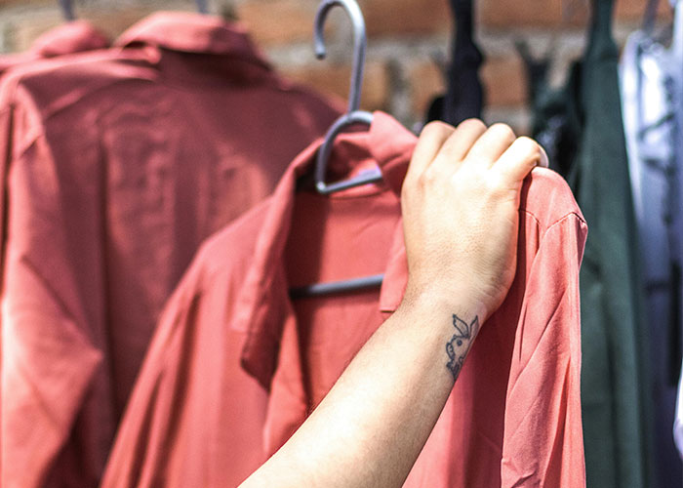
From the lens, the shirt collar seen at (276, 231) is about 66.8 centimetres away.
